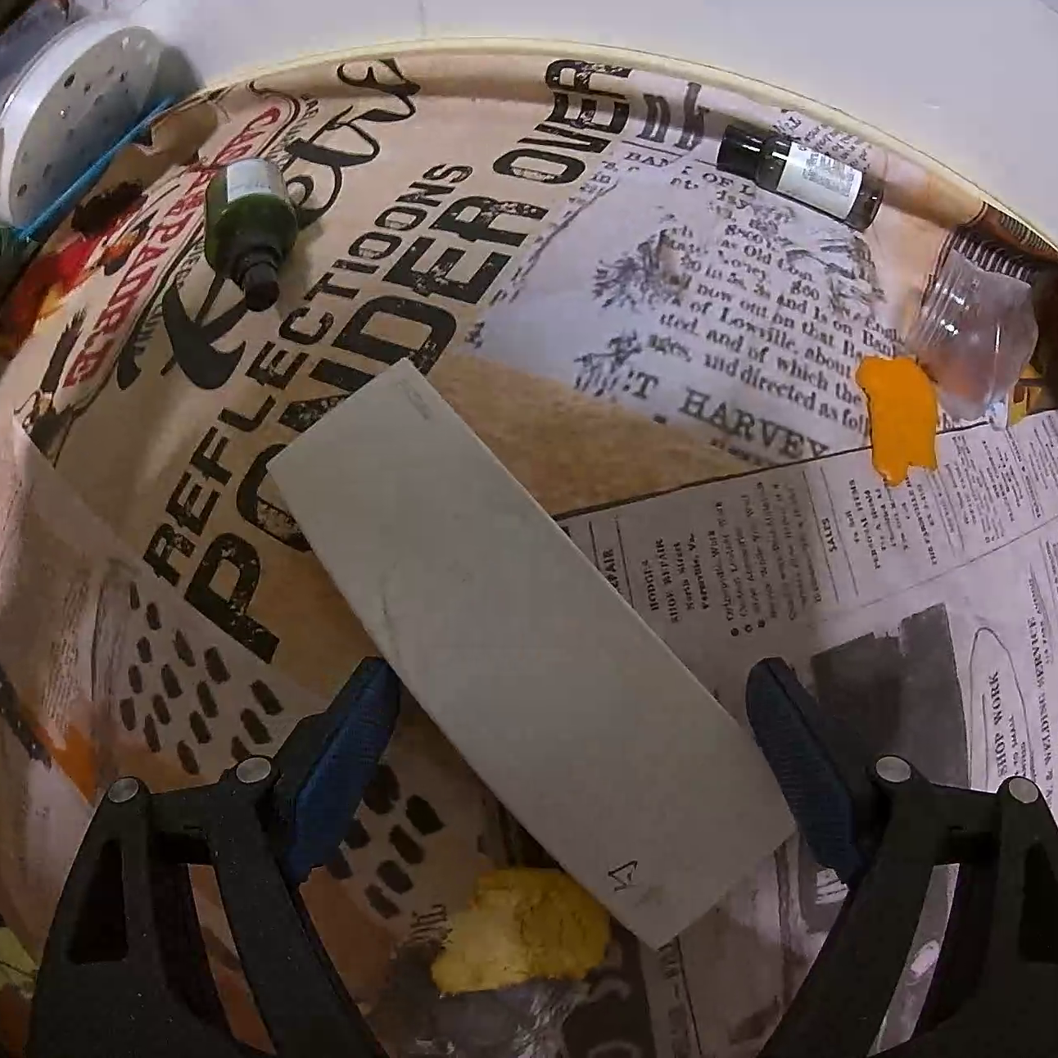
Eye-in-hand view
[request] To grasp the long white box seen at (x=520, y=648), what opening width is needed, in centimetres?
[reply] About 4.6 centimetres.
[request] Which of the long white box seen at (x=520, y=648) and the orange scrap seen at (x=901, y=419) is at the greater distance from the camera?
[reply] The orange scrap.
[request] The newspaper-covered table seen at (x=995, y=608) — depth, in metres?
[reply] About 0.114 metres.
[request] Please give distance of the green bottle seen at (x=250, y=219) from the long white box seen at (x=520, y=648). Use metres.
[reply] About 0.168 metres.
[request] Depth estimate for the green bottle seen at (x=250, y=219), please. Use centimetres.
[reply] About 12.2 centimetres.
